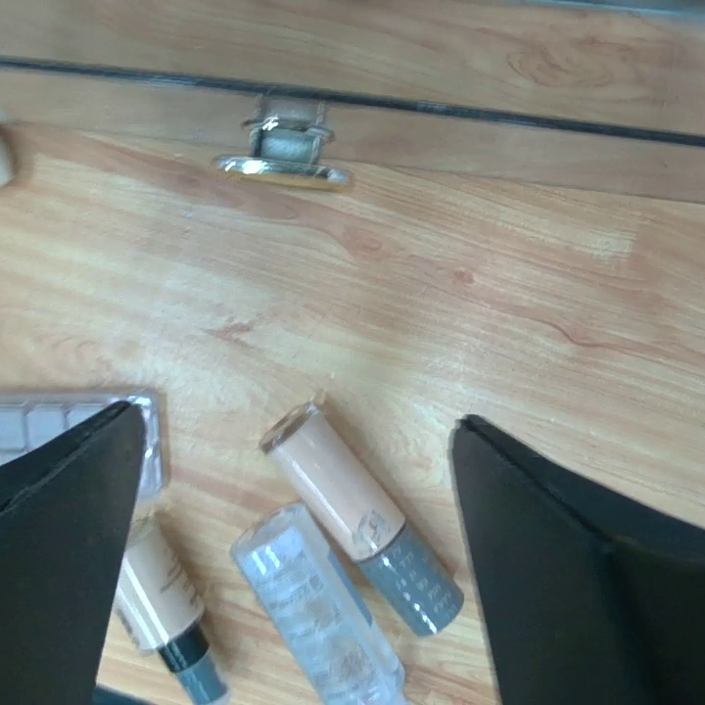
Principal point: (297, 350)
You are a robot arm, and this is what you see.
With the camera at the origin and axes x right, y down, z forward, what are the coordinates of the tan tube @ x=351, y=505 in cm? (2.4, 6.9, 28.0)
